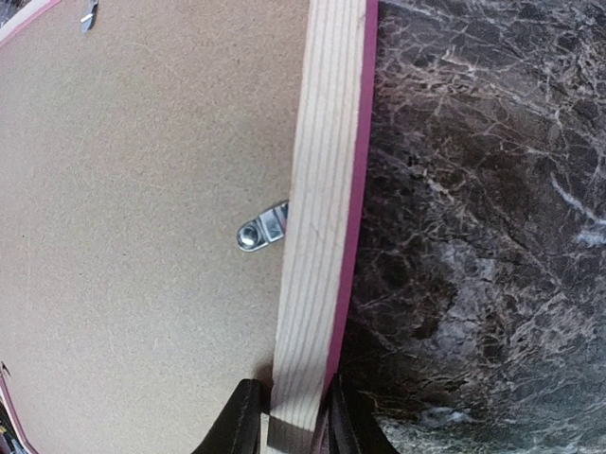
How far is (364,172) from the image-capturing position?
8.3cm

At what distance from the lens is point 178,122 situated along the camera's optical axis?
0.10 m

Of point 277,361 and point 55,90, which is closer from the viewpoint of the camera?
point 277,361

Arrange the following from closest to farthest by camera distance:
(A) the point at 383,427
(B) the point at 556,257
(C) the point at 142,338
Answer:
(B) the point at 556,257 → (A) the point at 383,427 → (C) the point at 142,338

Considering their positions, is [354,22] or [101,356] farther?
[101,356]

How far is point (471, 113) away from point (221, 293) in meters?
0.09

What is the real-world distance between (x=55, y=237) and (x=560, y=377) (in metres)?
0.21

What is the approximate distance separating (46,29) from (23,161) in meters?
0.08

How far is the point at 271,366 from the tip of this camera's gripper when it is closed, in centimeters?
1.1

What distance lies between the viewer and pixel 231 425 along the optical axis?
0.07 metres

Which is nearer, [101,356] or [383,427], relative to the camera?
[383,427]

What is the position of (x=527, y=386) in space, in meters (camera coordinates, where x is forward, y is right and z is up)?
(0.075, 0.073, -0.050)

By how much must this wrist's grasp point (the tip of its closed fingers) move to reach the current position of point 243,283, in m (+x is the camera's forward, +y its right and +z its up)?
(0.002, -0.016, 0.035)

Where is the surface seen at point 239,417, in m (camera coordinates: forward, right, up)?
(0.069, -0.013, -0.046)

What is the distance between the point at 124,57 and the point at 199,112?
4.8 cm

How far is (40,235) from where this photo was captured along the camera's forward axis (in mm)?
133

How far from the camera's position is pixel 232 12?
0.09m

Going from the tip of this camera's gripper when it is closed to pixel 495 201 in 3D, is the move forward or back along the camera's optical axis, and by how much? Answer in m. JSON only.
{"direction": "back", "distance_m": 0.018}

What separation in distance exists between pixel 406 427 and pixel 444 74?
11.0 cm

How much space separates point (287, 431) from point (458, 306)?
0.210ft

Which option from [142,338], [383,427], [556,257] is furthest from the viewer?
[142,338]

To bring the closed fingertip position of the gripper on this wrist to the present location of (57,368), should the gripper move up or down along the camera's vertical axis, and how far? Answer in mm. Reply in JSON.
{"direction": "down", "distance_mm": 34}

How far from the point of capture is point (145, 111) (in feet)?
0.33

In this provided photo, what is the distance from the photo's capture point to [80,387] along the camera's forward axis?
0.14 meters

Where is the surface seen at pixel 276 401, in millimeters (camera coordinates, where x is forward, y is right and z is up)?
(88, -5, -52)

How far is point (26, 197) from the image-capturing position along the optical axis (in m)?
0.14

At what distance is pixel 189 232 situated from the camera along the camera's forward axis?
99 mm
